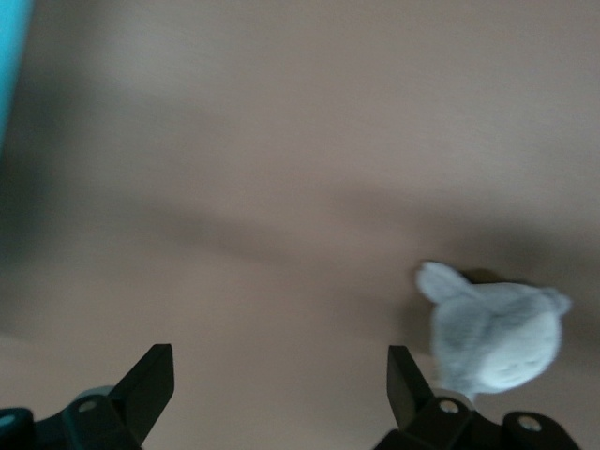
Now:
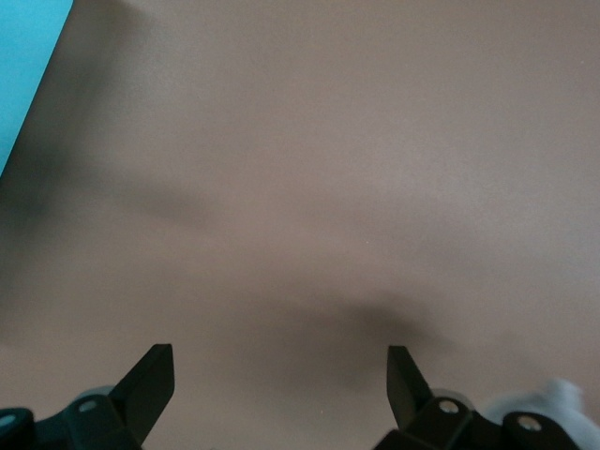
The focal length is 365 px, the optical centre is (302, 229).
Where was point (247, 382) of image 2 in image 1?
[281, 374]
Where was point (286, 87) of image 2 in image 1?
[292, 14]
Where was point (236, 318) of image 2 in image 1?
[261, 300]
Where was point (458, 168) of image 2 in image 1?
[524, 92]
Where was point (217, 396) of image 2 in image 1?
[248, 391]
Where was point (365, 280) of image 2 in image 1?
[411, 247]
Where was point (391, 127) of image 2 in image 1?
[429, 47]
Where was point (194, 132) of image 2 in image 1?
[191, 83]
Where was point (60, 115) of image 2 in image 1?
[45, 81]
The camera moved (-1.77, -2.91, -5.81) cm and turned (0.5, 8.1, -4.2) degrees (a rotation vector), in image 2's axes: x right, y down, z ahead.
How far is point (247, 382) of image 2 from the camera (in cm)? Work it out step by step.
Same point in image 1: (281, 374)
Lens distortion: small
Corrected for the turn = (281, 374) rotated by (-0.5, -8.1, 4.2) degrees = (217, 377)
Disparity in x = 217 - 247 = -30 px
Pixels from centre = 217 - 302 = -85 px
Depth = (focal length * move right - pixels from centre * move ahead) / disparity = (365 * (-1.77) - (-85) * (-5.81)) / (-30) = (-646.05 - 493.85) / (-30) = -1139.9 / (-30) = 38.0 cm
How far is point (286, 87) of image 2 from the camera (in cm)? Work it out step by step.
Same point in image 1: (292, 14)
Lens distortion: small
Corrected for the turn = (292, 14) rotated by (-0.5, -8.1, 4.2) degrees = (256, 14)
Disparity in y = 14 - 87 = -73 px
Pixels from centre = 14 - 229 = -215 px
Depth = (focal length * move down - pixels from centre * move ahead) / disparity = (365 * (-2.91) - (-215) * (-5.81)) / (-73) = (-1062.15 - 1249.15) / (-73) = -2311.3 / (-73) = 31.7 cm
